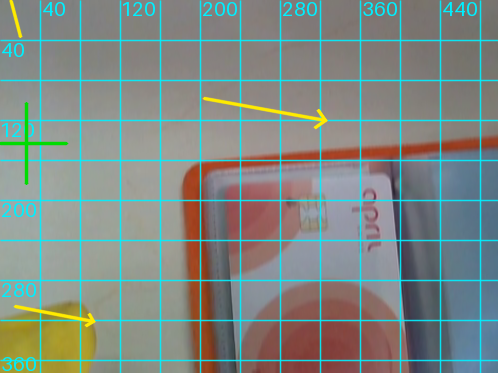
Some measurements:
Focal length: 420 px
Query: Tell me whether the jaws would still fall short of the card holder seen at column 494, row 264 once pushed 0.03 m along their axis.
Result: Yes.
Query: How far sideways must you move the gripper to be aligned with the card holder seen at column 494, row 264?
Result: 0.067 m right.
